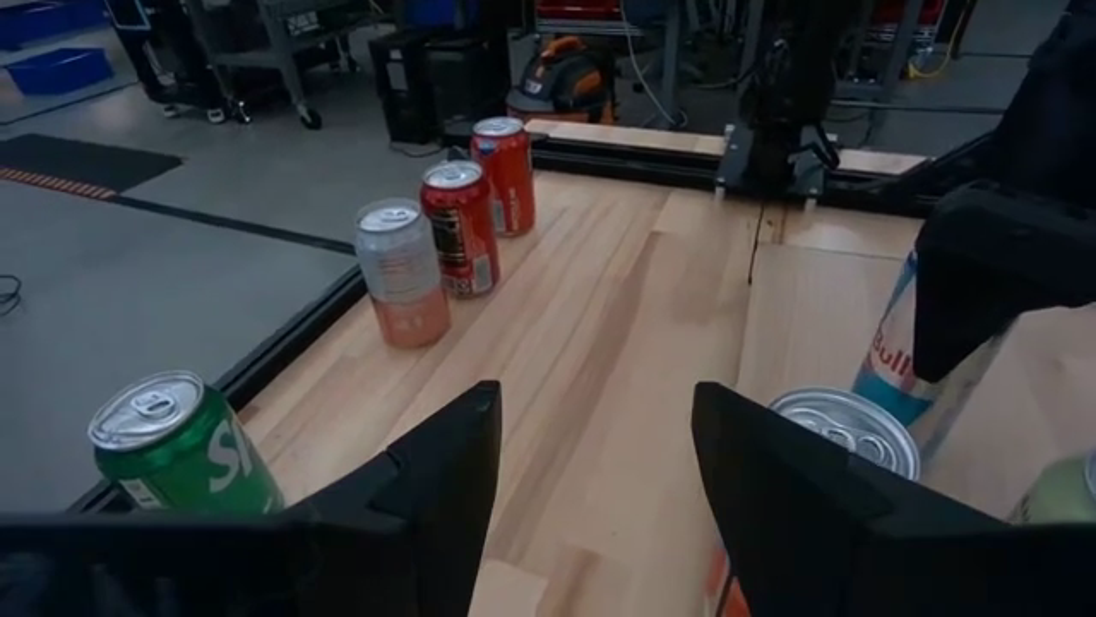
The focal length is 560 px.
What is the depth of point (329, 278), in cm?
207.0
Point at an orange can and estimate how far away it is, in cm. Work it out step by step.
Pixel: (500, 137)
Opposite edges: (498, 117), (507, 235)
Apparent size = √((507 − 498)² + (235 − 117)²) = 118 px
Physical size ≈ 12.9 cm
Depth = focal length × physical size / apparent size = 560 × 12.9 / 118 = 61.2 cm
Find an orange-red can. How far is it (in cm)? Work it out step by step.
Pixel: (454, 196)
Opposite edges: (447, 163), (482, 294)
Apparent size = √((482 − 447)² + (294 − 163)²) = 136 px
Physical size ≈ 13.0 cm
Depth = focal length × physical size / apparent size = 560 × 13.0 / 136 = 53.5 cm
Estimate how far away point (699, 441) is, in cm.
10.3
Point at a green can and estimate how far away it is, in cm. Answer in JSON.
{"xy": [177, 455], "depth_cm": 28.7}
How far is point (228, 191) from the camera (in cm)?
272.4
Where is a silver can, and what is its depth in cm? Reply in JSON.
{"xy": [839, 413], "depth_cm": 21.3}
